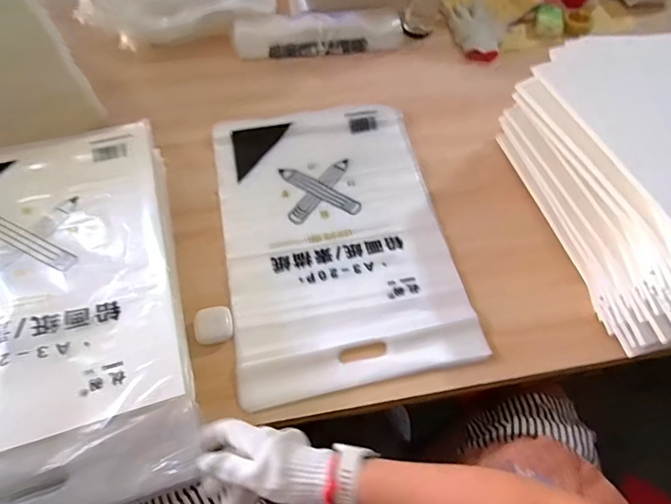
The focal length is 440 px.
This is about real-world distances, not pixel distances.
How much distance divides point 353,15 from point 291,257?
59.1 centimetres

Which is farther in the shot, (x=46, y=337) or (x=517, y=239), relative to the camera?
(x=517, y=239)

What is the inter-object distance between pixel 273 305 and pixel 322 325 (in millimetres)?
76

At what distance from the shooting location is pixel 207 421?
0.529m

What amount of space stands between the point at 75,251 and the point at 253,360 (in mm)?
256

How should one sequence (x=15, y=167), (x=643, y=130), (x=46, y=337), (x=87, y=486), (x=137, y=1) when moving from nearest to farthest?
1. (x=87, y=486)
2. (x=46, y=337)
3. (x=15, y=167)
4. (x=643, y=130)
5. (x=137, y=1)

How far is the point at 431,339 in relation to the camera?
1.951 feet

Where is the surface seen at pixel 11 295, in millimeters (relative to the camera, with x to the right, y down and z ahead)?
(-371, 50, 503)

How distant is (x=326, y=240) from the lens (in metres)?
0.677

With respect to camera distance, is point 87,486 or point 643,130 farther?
point 643,130

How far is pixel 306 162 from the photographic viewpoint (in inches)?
29.92

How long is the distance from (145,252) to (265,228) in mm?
191

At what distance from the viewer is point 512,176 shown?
0.754 metres

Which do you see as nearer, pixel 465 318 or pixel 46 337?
pixel 46 337

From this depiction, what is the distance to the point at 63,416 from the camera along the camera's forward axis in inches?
17.17

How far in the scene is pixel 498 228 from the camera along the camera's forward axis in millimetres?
710

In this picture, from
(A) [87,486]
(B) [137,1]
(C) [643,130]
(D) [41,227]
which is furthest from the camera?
(B) [137,1]

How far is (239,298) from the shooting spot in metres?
0.619

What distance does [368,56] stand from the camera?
94.3 centimetres

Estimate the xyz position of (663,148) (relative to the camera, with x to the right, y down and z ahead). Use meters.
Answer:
(0.551, -0.174, 0.744)

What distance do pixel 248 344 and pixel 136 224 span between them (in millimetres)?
212

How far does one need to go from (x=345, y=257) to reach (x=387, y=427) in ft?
1.779

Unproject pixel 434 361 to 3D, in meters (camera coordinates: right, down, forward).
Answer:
(0.131, 0.146, 0.585)
